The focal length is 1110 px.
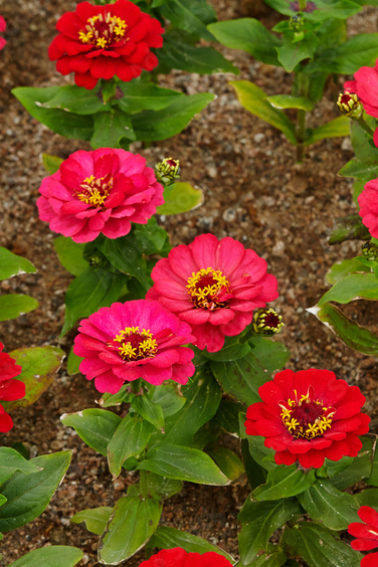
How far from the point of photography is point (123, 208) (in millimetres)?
3062

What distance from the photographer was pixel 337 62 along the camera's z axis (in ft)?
12.3

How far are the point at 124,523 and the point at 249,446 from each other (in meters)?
0.41

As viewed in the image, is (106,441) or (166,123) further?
(166,123)

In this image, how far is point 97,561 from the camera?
340 centimetres

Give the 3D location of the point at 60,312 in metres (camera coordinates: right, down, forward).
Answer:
(-0.45, 0.10, 3.91)

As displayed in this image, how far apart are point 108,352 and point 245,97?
160cm

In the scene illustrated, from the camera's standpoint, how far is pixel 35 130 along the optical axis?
4.31 m

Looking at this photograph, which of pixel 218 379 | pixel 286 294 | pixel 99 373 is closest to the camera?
pixel 99 373

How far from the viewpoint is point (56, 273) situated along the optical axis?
399 cm

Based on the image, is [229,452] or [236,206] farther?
[236,206]

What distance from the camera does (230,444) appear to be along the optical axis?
11.6ft

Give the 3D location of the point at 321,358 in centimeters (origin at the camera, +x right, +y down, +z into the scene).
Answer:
(45, 25, 375)

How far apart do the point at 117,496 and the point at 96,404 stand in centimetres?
33

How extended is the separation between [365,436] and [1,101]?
6.62 ft

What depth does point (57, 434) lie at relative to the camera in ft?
11.9

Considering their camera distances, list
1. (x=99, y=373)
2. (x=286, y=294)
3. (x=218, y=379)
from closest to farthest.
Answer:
1. (x=99, y=373)
2. (x=218, y=379)
3. (x=286, y=294)

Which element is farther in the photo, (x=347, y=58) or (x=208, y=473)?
(x=347, y=58)

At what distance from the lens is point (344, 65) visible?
3.74m

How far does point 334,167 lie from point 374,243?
109 centimetres

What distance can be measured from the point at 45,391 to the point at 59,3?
1746 millimetres

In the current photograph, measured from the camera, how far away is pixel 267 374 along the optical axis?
3.24 metres

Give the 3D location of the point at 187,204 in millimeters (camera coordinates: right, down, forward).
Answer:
(-5, -267, 3750)
